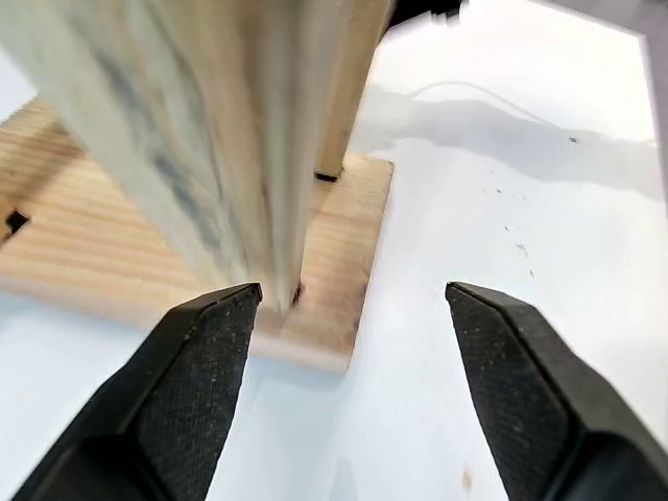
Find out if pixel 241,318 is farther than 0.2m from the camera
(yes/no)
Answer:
No.
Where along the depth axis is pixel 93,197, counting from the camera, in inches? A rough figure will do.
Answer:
8in.
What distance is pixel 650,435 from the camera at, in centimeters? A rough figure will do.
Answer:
5cm.
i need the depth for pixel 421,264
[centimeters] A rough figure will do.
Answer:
20cm.
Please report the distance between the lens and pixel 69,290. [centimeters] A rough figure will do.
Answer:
16cm.
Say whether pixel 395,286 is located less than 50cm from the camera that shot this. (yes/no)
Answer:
Yes.
